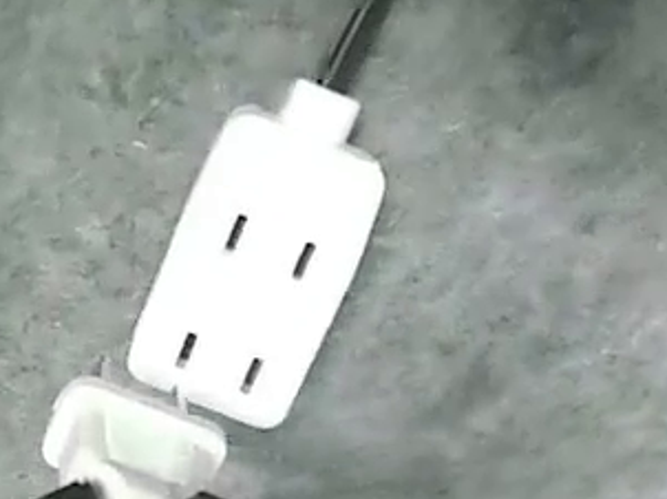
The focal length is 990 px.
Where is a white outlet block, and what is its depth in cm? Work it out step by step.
Location: (259, 285)
Endpoints: (182, 215), (352, 283)
Apparent span = √((352 − 182)² + (283 − 215)²) = 183 px
Real span ≈ 3.0 cm
Depth = focal length × real span / apparent span = 990 × 3.0 / 183 = 16.2 cm
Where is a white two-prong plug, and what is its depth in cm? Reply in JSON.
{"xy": [126, 440], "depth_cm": 14.3}
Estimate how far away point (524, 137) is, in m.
0.172
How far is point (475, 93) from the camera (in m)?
0.169
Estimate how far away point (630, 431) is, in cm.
19.7
